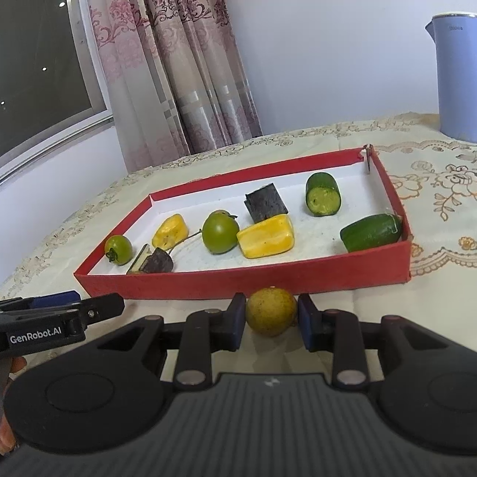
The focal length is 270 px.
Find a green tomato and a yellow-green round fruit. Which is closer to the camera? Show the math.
Green tomato: at (219, 229), depth ≈ 24.5 cm
Yellow-green round fruit: at (270, 312), depth ≈ 13.1 cm
Depths: 13.1 < 24.5
Closer to the camera: yellow-green round fruit
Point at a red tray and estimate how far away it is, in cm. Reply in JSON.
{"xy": [382, 265], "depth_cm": 16.1}
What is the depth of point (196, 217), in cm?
33.7
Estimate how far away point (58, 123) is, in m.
0.753
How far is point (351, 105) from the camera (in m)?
1.046
